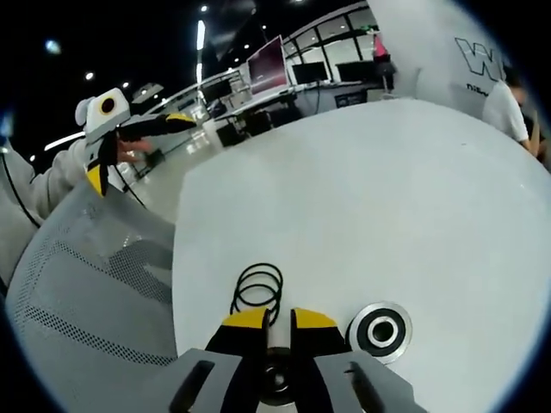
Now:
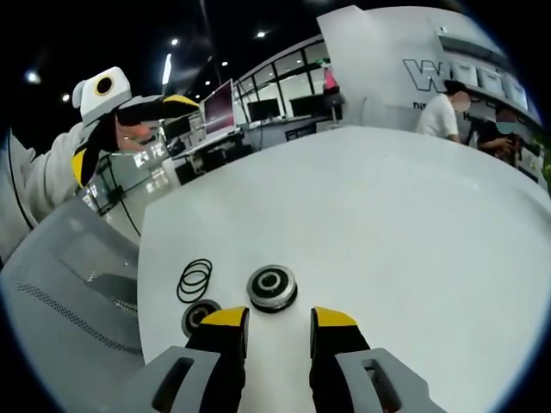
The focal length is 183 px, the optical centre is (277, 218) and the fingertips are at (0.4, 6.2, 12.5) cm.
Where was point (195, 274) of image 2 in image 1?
[257, 290]
